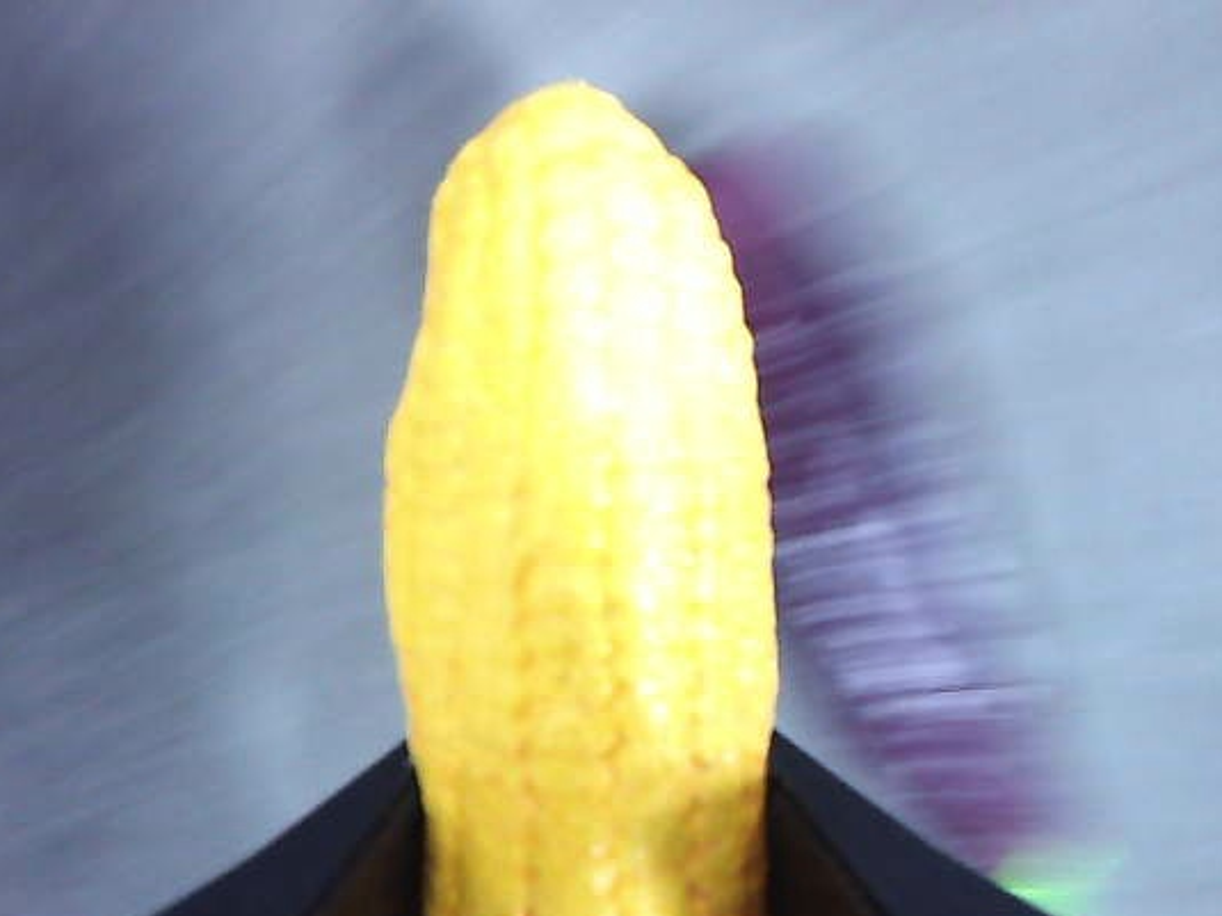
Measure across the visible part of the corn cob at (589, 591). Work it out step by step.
Physical size ≈ 3.8 cm
Opposite edges: (387, 595), (770, 588)
Size in pixels = √((770 - 387)² + (595 - 588)²) = 383 px
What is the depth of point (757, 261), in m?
0.200
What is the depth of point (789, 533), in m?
0.208
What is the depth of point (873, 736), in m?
0.220
